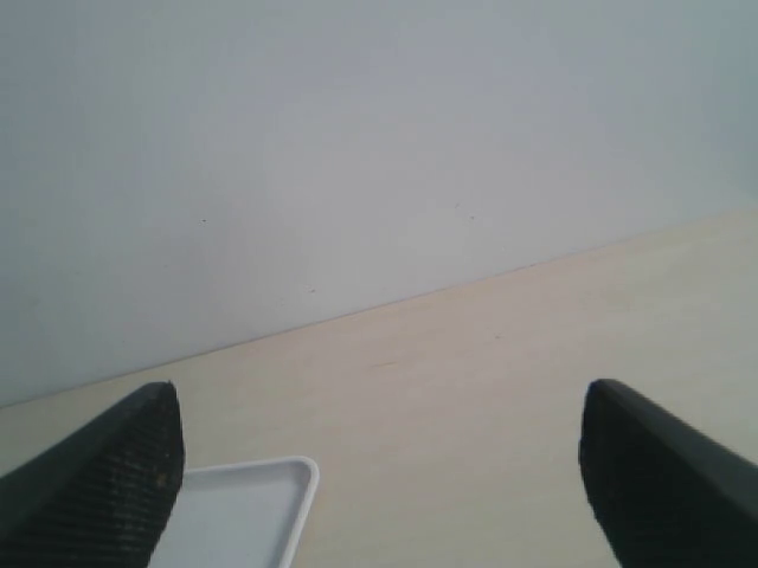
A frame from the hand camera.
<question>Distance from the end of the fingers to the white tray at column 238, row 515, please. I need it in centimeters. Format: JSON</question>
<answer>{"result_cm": 38.3}</answer>
